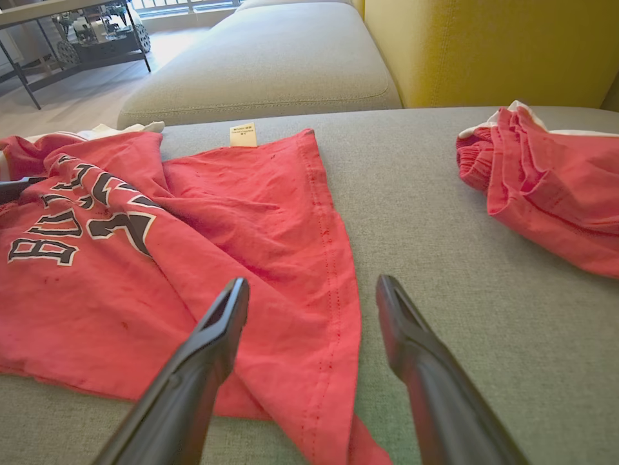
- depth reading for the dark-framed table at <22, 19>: 1601 millimeters
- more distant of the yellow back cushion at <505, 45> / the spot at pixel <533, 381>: the yellow back cushion at <505, 45>
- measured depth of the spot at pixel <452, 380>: 66 millimeters
